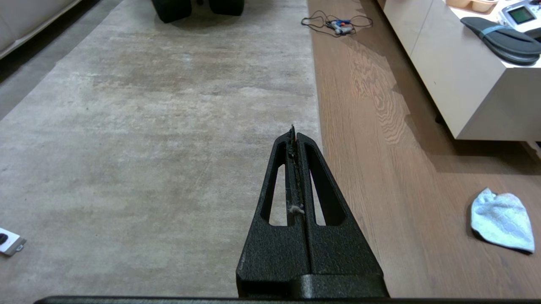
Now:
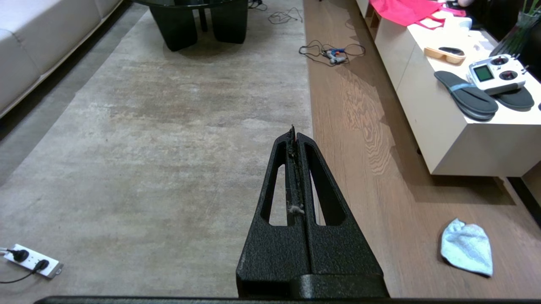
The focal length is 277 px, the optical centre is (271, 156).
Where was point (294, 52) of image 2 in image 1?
[296, 24]
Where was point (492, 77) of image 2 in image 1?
[532, 17]
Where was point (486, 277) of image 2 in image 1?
[527, 254]
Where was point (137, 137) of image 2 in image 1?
[122, 106]
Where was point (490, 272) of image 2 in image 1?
[532, 247]
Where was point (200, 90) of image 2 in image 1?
[193, 60]
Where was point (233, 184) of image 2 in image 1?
[227, 153]
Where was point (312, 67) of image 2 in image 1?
[316, 38]
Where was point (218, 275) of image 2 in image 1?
[208, 252]
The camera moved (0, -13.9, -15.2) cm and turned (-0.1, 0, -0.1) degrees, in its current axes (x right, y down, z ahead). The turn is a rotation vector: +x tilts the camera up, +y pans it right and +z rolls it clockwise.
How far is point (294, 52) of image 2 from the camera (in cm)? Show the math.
Same point in image 1: (296, 24)
Lens distortion: small
Corrected for the turn = (296, 24) rotated by (0.1, 0, 0.1) degrees = (296, 23)
Parallax in y = 23 - 52 = -29 px
Pixels from centre = 23 - 156 = -133 px
Depth = (focal length * move down - pixels from centre * move ahead) / parallax = (277 * (-13.9) - (-133) * (-15.2)) / (-29) = (-3850.3 - 2021.6) / (-29) = -5871.9 / (-29) = 202.5 cm
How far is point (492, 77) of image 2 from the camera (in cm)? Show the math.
Same point in image 1: (532, 17)
Lens distortion: small
Corrected for the turn = (532, 17) rotated by (0.1, 0, 0.1) degrees = (532, 17)
Parallax in y = 17 - 77 = -60 px
Pixels from centre = 17 - 156 = -139 px
Depth = (focal length * move down - pixels from centre * move ahead) / parallax = (277 * (-13.9) - (-139) * (-15.2)) / (-60) = (-3850.3 - 2112.8) / (-60) = -5963.1 / (-60) = 99.4 cm
